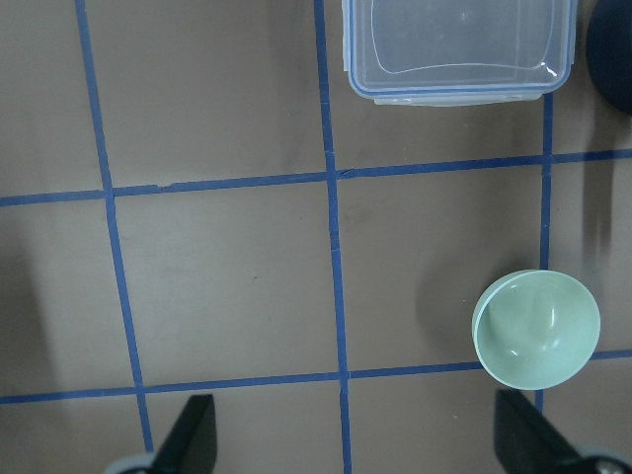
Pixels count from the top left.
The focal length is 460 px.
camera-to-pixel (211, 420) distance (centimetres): 14.2
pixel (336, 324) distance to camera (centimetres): 54.0
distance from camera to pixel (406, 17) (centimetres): 40.3
